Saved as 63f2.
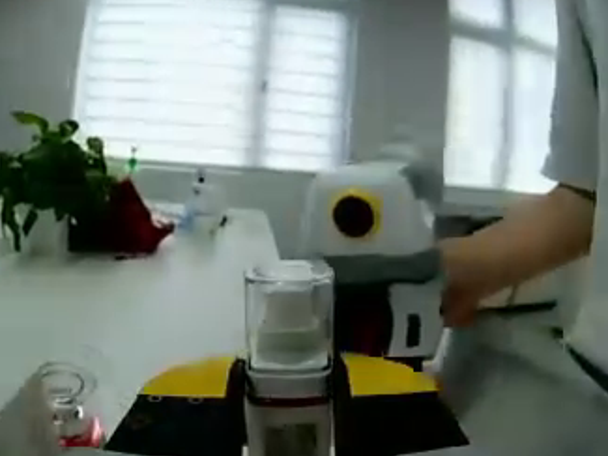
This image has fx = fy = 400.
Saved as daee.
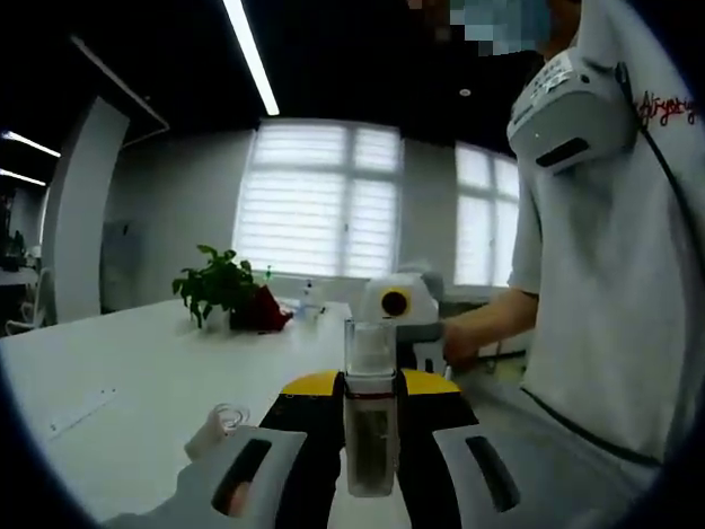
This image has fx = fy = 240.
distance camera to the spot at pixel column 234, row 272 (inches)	36
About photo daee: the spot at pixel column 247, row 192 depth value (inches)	96
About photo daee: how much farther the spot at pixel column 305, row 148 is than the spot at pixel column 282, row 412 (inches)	95
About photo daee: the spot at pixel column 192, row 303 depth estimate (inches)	31
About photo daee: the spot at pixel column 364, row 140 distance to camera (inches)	100
